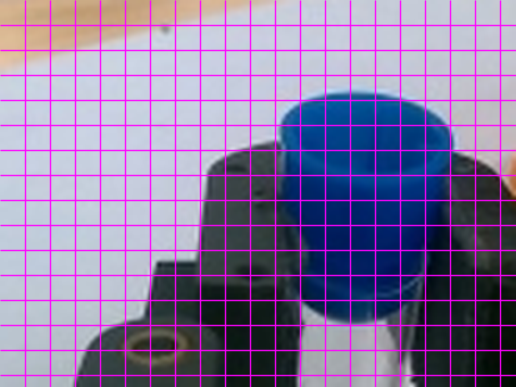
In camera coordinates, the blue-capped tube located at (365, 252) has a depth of 9.6 cm.
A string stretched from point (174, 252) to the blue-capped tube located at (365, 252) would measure 20.3 cm.
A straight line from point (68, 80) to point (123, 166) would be 6.6 cm long.
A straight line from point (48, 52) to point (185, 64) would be 8.1 cm long.
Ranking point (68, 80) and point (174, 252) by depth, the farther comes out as point (68, 80).
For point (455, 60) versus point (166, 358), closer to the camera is point (166, 358).
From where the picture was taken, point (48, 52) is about 42.9 cm away.
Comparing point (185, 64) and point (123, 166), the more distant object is point (185, 64).
